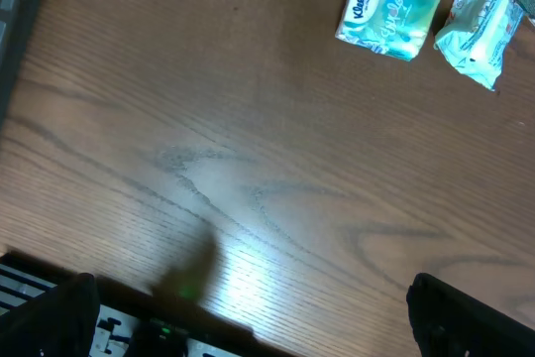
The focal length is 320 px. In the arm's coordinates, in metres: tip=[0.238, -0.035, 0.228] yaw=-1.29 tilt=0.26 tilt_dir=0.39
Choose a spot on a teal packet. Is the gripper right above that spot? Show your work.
Teal packet: at (476, 35)
Spot straight below the gripper: (255, 167)
Gap right in the image ≈ 0.178 m
Gap up in the image ≈ 0.118 m
Image right, in the arm's axes = (cos(yaw), sin(yaw)) = (cos(-1.29), sin(-1.29)) = (0.277, -0.961)
Image up, in the arm's axes = (-sin(yaw), cos(yaw)) = (0.961, 0.277)
Move = gap right × image right + gap up × image up = 0.178 × (0.277, -0.961) + 0.118 × (0.961, 0.277) = (0.163, -0.138) m
Goal = tip + move = (0.238, -0.035) + (0.163, -0.138) = (0.401, -0.173) m
Length of the move = √(0.163² + (-0.138)²) = 0.214 m
Lined up (within 0.02 m)? 0.214 ≥ 0.02, so no
